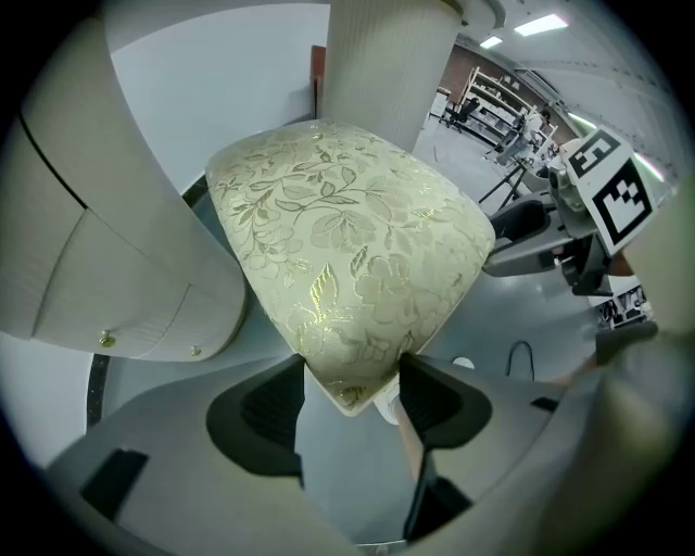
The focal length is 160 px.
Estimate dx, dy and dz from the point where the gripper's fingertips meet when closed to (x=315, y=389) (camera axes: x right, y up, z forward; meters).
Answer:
(-0.106, -0.276, 0.302)

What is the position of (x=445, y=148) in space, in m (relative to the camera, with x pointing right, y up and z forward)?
(1.609, 2.134, 2.086)

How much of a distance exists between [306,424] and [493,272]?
564 millimetres

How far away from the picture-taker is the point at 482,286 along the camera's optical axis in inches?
24.57

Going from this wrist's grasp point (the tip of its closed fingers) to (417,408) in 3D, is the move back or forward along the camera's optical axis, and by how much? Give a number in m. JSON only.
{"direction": "back", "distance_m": 0.041}

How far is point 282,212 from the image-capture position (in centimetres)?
10.9

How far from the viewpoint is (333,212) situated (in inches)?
4.40

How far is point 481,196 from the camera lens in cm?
155.7

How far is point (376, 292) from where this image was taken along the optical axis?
0.095 m

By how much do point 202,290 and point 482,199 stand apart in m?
2.292

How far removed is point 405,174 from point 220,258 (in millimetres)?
459

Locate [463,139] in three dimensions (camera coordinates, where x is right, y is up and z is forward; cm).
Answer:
(265.7, 318.9, 268.6)

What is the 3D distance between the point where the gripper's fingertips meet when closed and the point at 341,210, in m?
0.102

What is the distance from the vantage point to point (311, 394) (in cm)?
40.5

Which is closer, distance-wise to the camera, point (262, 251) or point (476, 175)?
point (262, 251)

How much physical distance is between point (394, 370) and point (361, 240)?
8.4 centimetres

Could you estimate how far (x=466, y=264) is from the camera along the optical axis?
0.109 metres

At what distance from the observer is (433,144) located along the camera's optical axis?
2.044 metres

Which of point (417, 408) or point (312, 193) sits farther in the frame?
point (312, 193)

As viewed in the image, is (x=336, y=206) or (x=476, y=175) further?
(x=476, y=175)

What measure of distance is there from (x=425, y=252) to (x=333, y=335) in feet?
0.267

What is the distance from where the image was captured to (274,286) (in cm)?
9.8

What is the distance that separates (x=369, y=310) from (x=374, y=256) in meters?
0.034

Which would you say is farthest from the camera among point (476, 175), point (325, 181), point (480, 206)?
point (476, 175)

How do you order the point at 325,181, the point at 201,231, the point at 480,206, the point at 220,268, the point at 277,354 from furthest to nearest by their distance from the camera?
the point at 480,206
the point at 277,354
the point at 220,268
the point at 201,231
the point at 325,181

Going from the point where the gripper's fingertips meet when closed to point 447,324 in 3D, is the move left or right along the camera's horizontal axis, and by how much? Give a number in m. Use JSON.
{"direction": "right", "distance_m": 0.355}

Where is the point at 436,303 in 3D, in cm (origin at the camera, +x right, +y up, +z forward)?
(5.7, -1.9, 10.1)
